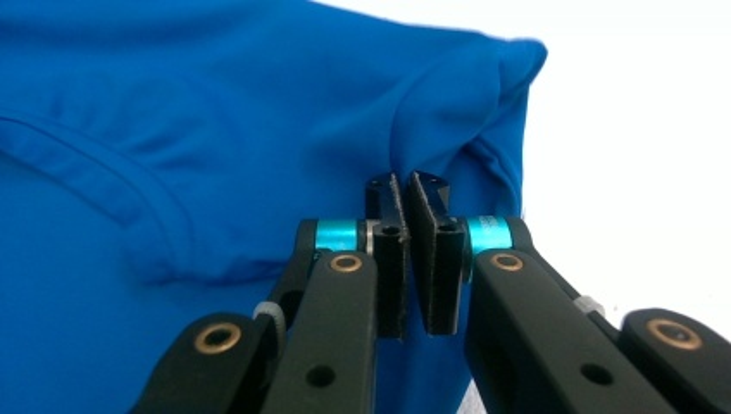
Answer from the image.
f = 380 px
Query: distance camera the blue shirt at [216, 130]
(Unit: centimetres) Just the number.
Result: 16.5
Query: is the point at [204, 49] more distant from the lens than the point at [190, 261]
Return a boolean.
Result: True
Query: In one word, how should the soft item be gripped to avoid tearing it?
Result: Gently
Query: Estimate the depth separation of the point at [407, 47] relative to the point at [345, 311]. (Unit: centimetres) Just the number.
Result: 9.8
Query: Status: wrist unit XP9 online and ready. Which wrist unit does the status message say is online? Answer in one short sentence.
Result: The wrist unit online is XP9.
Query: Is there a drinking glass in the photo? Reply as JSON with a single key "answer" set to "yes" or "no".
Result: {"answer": "no"}
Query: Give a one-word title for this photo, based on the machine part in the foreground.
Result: Gripper
